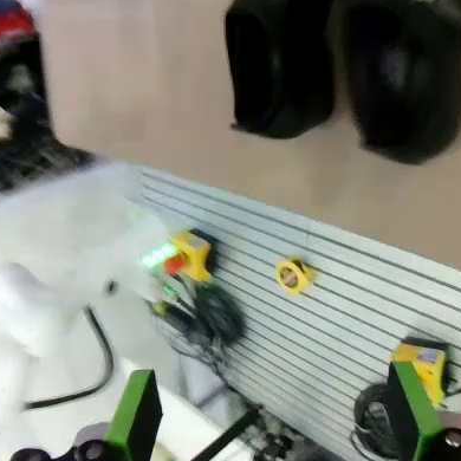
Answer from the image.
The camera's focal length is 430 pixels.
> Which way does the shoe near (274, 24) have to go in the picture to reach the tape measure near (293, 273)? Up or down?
down
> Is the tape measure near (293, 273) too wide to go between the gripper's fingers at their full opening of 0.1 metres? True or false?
false
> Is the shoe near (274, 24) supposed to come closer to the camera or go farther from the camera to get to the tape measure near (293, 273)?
farther
